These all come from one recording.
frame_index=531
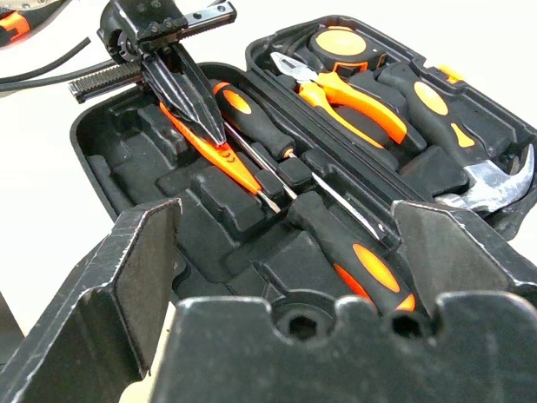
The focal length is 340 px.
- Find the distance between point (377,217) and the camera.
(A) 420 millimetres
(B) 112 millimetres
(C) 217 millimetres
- C
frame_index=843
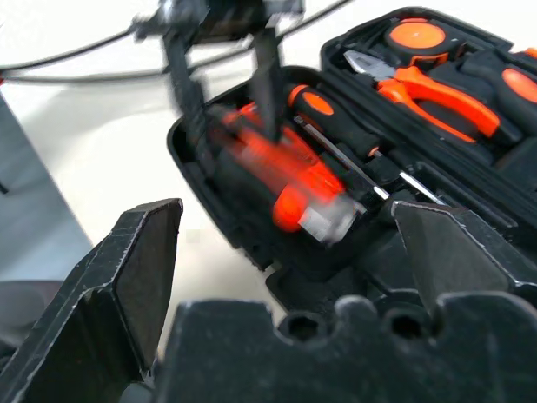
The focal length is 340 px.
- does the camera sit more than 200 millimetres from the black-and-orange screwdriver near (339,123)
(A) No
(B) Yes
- B
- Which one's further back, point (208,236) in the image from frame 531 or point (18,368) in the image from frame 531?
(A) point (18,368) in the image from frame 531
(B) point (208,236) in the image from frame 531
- B
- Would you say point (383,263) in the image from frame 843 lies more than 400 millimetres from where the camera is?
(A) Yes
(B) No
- B
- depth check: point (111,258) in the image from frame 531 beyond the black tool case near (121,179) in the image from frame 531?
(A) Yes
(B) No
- B
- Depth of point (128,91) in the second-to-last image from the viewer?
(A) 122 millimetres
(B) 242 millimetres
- B
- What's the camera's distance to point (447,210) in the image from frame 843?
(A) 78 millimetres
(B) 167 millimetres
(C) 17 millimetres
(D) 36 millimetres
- A
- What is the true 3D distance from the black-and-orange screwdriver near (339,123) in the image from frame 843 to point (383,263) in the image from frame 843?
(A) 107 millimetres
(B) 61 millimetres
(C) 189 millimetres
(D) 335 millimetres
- A
